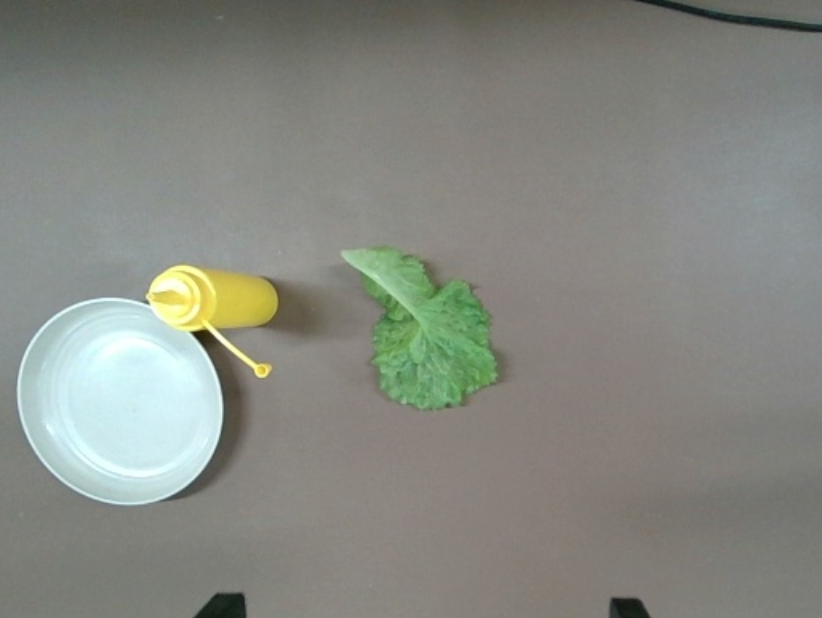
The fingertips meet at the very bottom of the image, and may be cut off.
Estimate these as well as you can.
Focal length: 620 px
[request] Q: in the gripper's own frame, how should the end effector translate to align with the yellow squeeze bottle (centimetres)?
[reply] 18.8 centimetres left, 9.1 centimetres up
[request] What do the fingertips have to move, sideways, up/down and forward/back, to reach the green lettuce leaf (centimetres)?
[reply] 2.4 centimetres left, 3.7 centimetres up, 41.5 centimetres forward
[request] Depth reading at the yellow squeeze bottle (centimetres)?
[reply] 43.8 centimetres
